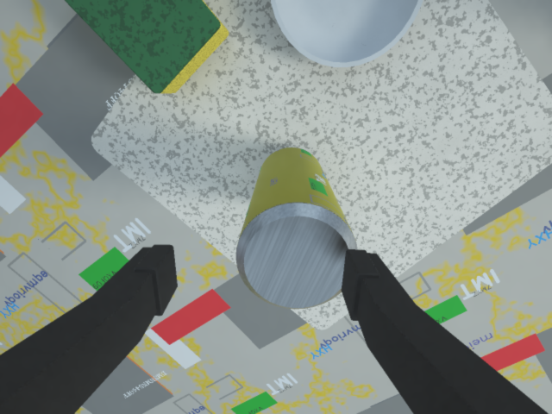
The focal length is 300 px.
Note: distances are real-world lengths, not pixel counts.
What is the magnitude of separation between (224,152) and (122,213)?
11.0 cm

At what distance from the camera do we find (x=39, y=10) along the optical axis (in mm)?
211

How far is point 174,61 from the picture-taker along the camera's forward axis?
0.616 ft

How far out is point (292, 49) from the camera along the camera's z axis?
0.707ft

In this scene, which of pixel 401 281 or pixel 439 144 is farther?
pixel 401 281

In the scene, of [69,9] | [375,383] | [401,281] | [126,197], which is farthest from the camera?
[375,383]

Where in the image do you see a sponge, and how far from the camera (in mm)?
[156, 36], 183 mm

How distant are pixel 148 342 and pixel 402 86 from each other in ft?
1.14

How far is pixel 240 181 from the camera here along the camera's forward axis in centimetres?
25.3

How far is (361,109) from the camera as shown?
0.752 feet

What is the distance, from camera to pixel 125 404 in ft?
1.18

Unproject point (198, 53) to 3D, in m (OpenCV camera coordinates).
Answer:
(-0.050, -0.100, 0.194)

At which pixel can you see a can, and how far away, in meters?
[293, 234], 0.120 meters

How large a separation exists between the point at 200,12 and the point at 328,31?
0.284 feet

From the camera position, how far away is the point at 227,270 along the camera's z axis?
0.938 ft

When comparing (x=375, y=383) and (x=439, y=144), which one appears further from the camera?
(x=375, y=383)

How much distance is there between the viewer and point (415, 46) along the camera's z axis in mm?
212

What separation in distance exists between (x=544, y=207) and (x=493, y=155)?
0.07 metres

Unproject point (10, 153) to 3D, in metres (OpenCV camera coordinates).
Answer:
(-0.222, -0.045, 0.249)
